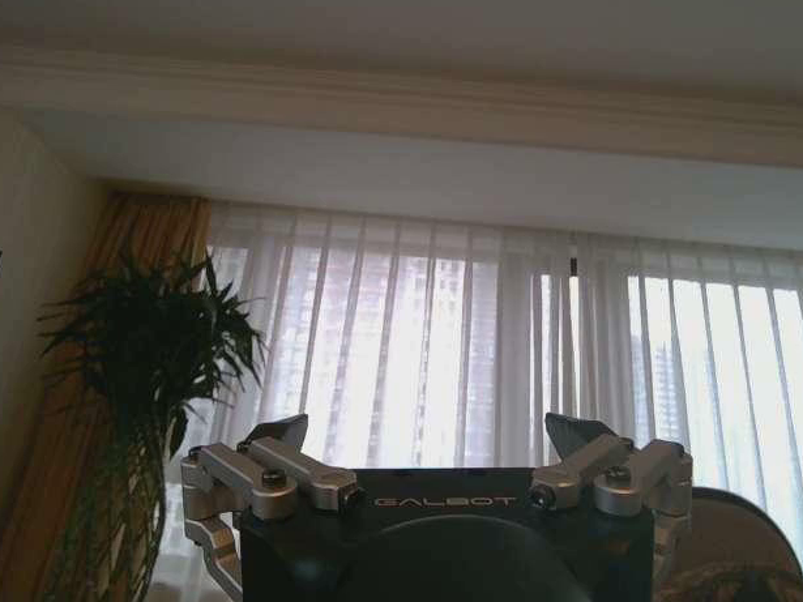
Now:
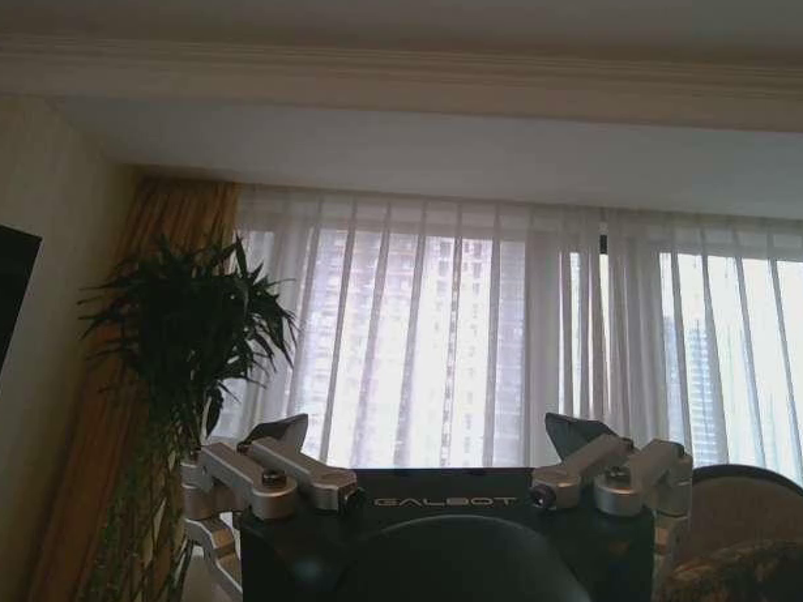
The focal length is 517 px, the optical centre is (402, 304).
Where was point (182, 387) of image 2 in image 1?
[145, 407]
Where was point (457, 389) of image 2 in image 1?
[429, 407]
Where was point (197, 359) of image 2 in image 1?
[162, 379]
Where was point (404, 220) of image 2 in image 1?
[379, 239]
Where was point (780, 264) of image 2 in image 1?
[741, 289]
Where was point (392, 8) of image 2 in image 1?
[367, 32]
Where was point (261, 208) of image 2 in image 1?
[234, 224]
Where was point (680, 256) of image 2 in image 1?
[648, 280]
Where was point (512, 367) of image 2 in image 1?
[483, 387]
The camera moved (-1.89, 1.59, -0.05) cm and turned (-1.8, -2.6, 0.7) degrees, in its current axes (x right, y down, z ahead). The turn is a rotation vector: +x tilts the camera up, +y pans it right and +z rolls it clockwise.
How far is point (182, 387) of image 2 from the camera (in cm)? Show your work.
Same point in image 1: (145, 407)
Lens distortion: small
Without the rotation = (145, 407) rotated by (1.8, 2.6, -0.7) degrees = (176, 391)
Parallax in x = 176 − 182 = -6 px, too small to triangulate
Depth by eye ≈ 175.5 cm
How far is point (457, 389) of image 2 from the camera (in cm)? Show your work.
Same point in image 1: (429, 407)
Lens distortion: small
Without the rotation = (429, 407) rotated by (1.8, 2.6, -0.7) degrees = (454, 390)
Parallax in x = 454 − 457 = -3 px, too small to triangulate
Depth by eye ≈ 244.8 cm
